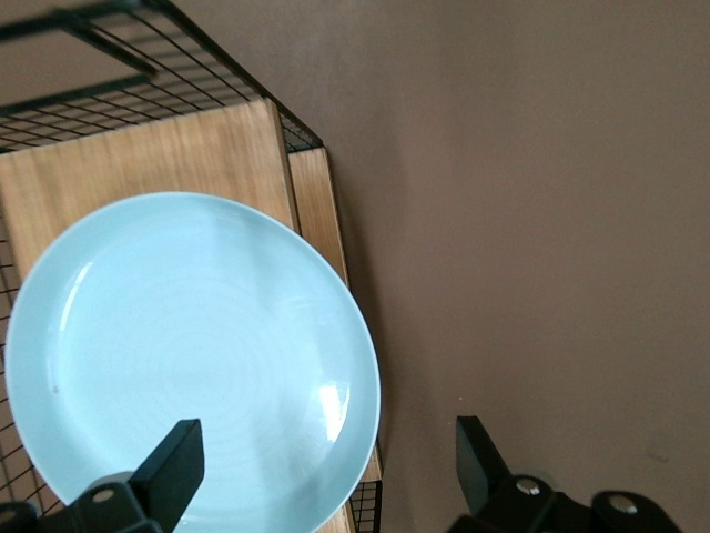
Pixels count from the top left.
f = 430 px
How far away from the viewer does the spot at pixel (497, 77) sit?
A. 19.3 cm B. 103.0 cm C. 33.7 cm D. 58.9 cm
C. 33.7 cm
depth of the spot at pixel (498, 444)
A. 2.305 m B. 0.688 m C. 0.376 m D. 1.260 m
C. 0.376 m
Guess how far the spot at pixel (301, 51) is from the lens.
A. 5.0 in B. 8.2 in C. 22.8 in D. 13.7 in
D. 13.7 in
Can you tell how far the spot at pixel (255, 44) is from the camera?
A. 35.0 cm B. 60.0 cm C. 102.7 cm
A. 35.0 cm
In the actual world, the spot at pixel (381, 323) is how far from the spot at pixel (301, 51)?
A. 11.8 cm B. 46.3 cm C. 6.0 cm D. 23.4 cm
D. 23.4 cm
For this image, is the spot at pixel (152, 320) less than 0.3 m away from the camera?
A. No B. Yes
B. Yes
